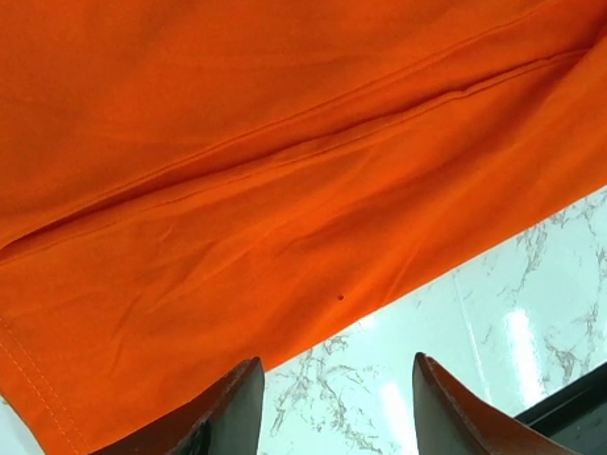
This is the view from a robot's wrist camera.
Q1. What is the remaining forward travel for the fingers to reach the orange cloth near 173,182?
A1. 4.4 inches

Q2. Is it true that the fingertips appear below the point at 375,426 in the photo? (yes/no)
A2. no

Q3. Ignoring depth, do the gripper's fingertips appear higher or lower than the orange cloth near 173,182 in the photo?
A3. lower

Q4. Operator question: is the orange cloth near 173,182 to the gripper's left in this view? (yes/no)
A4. yes

